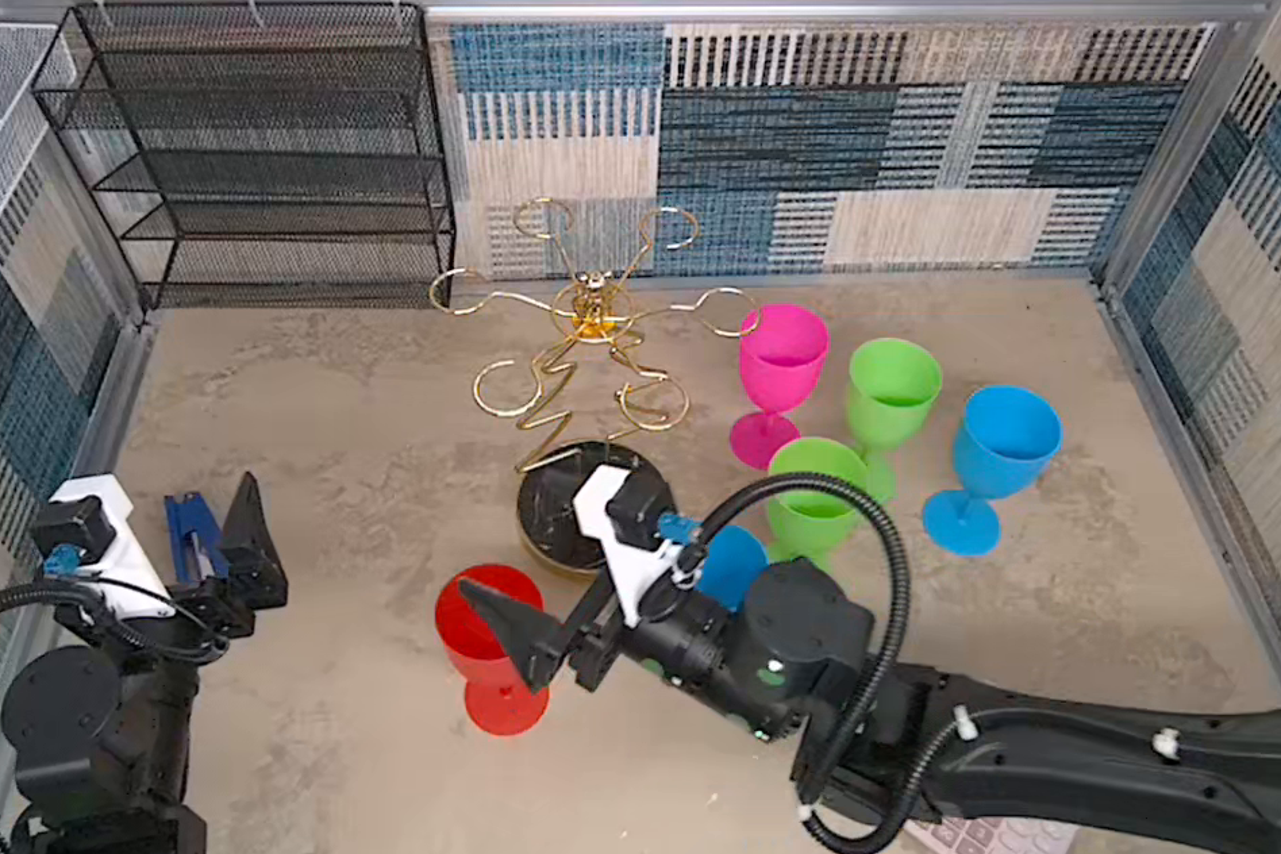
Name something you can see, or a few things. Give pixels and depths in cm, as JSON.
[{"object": "magenta plastic wine glass", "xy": [783, 360], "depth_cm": 94.9}]
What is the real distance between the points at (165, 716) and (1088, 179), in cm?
108.3
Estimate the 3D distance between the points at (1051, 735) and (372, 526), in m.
0.684
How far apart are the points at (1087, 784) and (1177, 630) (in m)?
0.544
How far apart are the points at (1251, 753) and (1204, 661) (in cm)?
54.5
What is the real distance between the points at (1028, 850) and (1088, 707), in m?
0.373
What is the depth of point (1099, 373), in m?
1.142
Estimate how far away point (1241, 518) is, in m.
1.047
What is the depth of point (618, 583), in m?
0.576
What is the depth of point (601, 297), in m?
0.789
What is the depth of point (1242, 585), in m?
1.024
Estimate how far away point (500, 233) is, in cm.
121.2
